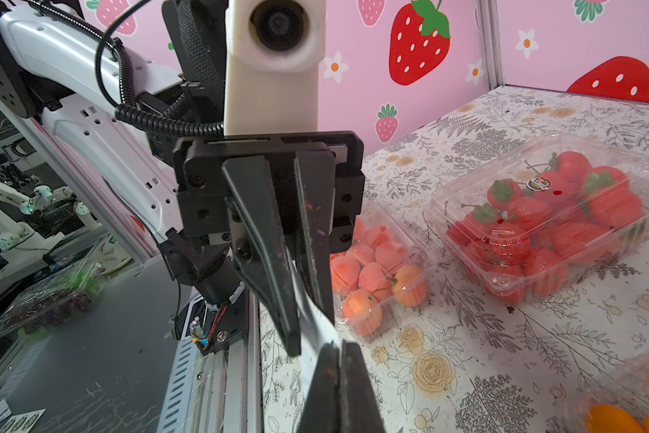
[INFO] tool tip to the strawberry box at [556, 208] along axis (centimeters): 20.9
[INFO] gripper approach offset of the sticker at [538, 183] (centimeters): 22.9
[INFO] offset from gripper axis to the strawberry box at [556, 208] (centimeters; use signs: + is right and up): 22.5, -6.1
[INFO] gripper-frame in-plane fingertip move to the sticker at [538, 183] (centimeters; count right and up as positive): 21.2, -4.3
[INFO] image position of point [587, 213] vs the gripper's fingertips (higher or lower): higher
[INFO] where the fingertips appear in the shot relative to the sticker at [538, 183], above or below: below
